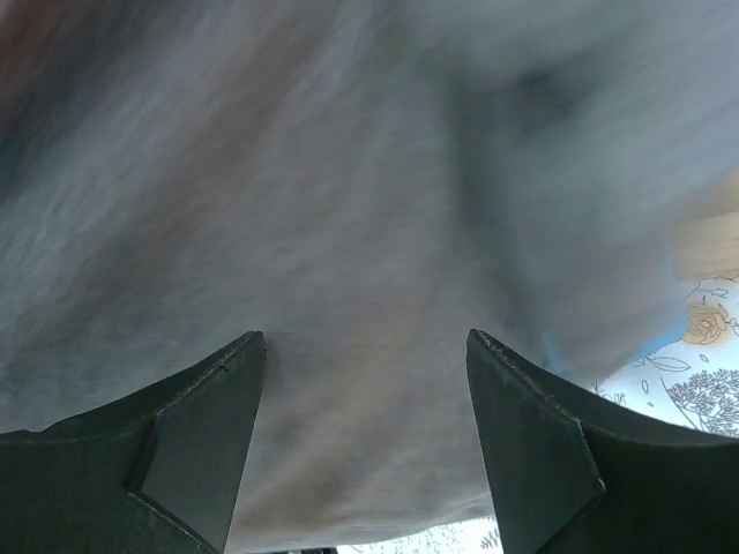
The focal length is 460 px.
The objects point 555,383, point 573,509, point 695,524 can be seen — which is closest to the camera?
point 695,524

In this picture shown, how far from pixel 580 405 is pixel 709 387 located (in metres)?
0.248

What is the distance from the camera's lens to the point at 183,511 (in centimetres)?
8.5

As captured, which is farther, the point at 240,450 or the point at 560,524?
the point at 240,450

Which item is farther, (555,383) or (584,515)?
(555,383)

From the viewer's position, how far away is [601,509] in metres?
0.063

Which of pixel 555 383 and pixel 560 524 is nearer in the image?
pixel 560 524

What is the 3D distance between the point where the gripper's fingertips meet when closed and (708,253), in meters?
0.227

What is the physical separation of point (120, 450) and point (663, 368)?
31.6 centimetres

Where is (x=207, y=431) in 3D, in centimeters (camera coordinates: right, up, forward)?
(-3.5, -3.2, 9.7)

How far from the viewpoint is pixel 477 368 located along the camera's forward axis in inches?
5.28

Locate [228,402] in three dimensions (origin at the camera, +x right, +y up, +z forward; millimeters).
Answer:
(-35, -29, 111)

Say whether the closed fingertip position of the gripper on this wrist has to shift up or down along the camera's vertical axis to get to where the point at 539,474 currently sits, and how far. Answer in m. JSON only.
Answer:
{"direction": "down", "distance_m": 0.017}

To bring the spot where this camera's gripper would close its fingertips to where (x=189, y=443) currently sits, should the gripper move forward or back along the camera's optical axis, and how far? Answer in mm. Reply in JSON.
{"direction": "back", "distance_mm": 61}

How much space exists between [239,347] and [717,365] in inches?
11.19

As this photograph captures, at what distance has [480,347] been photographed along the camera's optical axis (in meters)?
0.129

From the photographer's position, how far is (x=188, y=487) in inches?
3.45

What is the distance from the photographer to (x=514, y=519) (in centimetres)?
10.0

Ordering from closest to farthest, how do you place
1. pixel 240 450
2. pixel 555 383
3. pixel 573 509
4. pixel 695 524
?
pixel 695 524 → pixel 573 509 → pixel 555 383 → pixel 240 450

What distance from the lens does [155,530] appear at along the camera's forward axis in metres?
0.075

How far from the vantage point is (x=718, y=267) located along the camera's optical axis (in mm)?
270

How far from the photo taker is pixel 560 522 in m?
0.076

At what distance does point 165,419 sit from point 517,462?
7.2cm

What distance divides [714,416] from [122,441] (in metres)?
0.312

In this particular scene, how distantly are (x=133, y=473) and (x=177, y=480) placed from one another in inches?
0.66

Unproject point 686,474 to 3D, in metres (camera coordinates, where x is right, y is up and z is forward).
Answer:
(0.034, -0.020, 0.048)

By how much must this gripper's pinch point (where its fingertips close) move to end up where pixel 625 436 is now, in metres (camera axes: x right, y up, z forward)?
(0.037, -0.003, -0.086)
